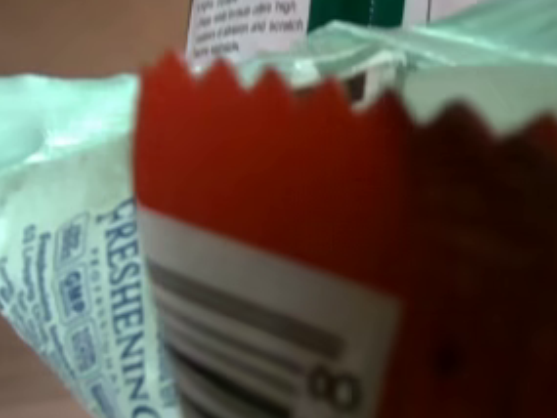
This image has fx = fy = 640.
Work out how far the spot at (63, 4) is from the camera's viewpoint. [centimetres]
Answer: I'd estimate 29.9 cm.
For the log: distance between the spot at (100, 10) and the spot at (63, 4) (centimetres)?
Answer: Roughly 1.5 cm in a straight line.
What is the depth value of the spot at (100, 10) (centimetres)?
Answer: I'd estimate 29.9 cm.
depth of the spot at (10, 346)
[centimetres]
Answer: I'd estimate 30.1 cm.
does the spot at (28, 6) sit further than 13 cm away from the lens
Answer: Yes.
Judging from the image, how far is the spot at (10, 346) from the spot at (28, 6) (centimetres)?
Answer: About 14.6 cm, straight-line.
